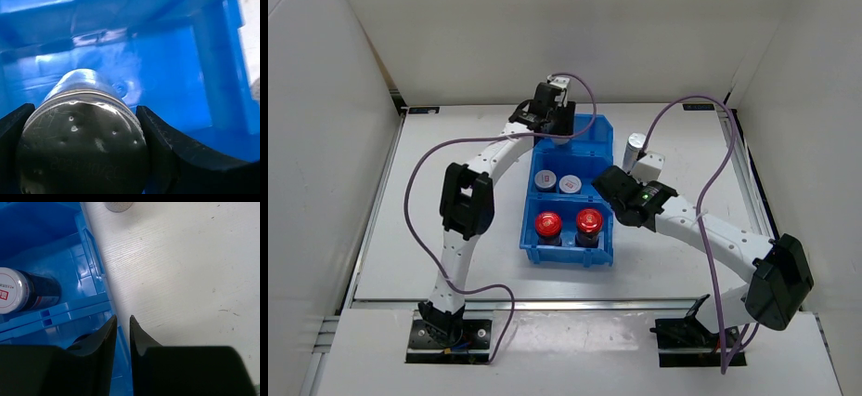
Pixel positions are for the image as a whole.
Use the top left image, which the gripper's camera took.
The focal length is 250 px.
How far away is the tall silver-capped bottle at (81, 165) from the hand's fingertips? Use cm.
Estimated at 5.1cm.
